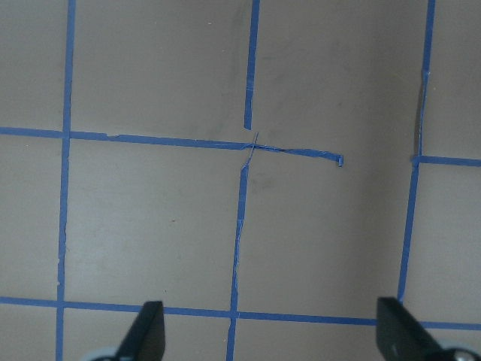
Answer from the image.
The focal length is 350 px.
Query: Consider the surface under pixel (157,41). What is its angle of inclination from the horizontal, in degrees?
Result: ~0 deg
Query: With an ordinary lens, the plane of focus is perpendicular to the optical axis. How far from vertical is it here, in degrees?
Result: ~86 deg
